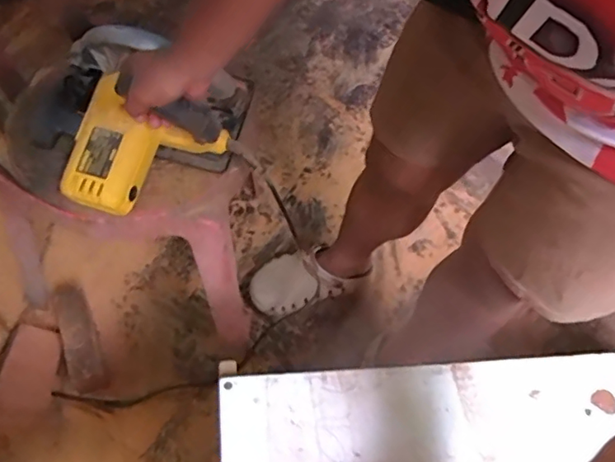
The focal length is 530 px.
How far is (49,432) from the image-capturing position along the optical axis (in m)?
1.00

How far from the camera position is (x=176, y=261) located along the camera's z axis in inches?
48.60

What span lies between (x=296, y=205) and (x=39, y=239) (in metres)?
0.63

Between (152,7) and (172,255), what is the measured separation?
1.04m

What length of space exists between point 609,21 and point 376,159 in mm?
517

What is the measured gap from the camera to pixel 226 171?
0.78m

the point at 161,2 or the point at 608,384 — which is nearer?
the point at 608,384

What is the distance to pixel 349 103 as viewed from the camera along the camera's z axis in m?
1.60

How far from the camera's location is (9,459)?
97.4 centimetres

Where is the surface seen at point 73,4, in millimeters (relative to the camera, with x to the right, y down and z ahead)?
(-778, -752, 1672)

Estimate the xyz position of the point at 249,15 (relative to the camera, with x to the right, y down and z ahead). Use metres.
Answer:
(-0.057, -0.205, 0.493)

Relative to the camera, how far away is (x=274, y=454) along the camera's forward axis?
1.733 feet

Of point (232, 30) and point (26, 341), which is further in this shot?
point (26, 341)

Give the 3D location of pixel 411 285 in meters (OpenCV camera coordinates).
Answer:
(0.233, 0.122, 1.255)

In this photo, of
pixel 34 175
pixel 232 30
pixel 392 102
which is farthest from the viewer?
pixel 34 175

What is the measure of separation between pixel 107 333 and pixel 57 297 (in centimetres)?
13.4

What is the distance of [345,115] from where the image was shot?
5.122 feet

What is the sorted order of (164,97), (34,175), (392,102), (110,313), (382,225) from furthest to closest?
(110,313), (382,225), (34,175), (392,102), (164,97)

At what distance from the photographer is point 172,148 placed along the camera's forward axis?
30.10 inches

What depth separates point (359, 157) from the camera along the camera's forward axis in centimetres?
146.8

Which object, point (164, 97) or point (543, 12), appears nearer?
point (543, 12)

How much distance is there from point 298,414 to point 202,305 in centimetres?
65.4

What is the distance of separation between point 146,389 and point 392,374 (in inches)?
25.22
